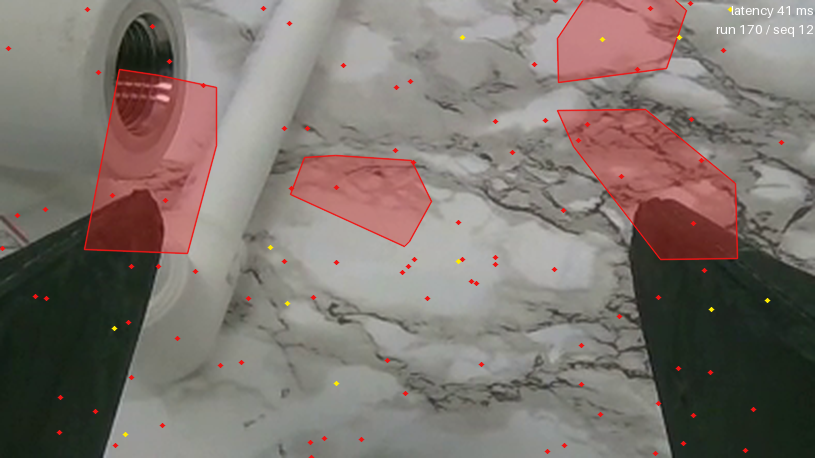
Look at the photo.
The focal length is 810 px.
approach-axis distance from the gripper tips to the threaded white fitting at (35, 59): 0.8 cm.
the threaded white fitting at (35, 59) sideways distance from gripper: Left by 5.6 cm.
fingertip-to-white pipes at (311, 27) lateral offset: Left by 4.2 cm.
